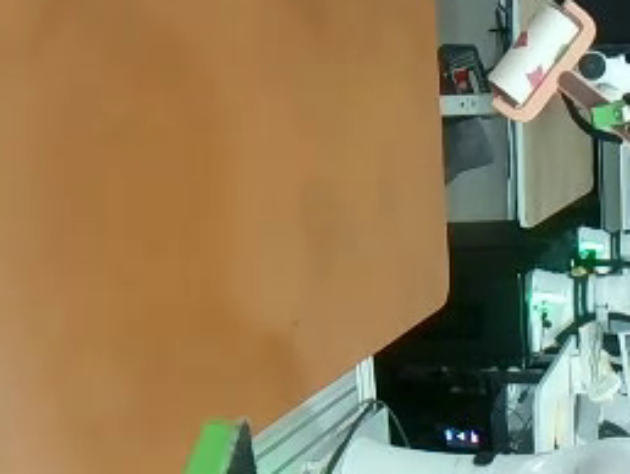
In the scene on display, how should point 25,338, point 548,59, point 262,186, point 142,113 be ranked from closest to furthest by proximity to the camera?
1. point 25,338
2. point 142,113
3. point 262,186
4. point 548,59

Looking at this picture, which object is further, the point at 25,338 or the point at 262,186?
the point at 262,186

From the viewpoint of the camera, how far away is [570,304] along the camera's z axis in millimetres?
2075

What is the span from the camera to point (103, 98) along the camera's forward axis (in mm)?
550

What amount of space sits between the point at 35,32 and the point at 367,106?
521 millimetres

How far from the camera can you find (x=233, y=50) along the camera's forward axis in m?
0.696

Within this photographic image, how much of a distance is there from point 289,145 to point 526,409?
1.357 meters

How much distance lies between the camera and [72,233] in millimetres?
522

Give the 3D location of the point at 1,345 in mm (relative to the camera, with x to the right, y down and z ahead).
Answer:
(-172, 59, 462)

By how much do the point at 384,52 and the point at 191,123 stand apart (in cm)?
42.2

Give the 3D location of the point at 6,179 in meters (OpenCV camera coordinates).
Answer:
(-0.172, -0.030, 0.470)

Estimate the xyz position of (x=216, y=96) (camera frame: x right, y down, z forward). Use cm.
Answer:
(-7.7, -10.6, 67.2)

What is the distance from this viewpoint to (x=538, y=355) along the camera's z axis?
6.360ft

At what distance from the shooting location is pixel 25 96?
48.3 centimetres

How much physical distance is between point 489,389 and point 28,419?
1684 mm

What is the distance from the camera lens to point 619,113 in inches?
33.93

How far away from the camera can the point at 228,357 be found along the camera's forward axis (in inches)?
26.90

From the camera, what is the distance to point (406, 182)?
3.540ft

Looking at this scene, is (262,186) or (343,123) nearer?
(262,186)

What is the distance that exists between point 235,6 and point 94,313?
0.289m

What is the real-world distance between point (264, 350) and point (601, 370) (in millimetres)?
2028

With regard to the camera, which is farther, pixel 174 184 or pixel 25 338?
pixel 174 184

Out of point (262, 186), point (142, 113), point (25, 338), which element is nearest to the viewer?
point (25, 338)
